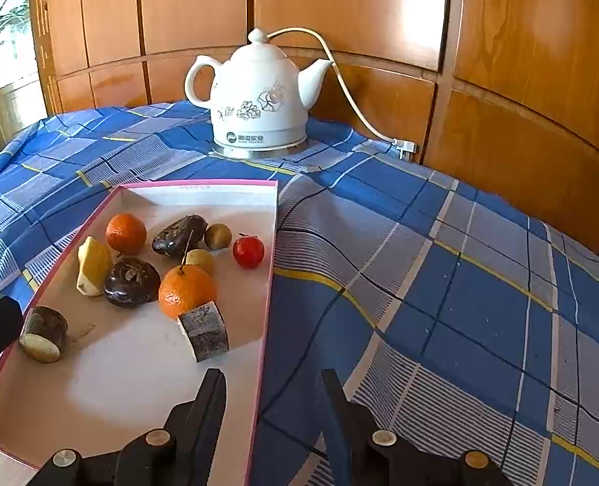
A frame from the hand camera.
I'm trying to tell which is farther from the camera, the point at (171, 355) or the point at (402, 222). point at (402, 222)
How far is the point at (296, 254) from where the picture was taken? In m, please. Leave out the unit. 0.269
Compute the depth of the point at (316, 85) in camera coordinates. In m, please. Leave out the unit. 0.431
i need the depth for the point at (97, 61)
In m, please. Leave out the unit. 0.814
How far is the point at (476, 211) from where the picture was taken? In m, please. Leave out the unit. 0.402
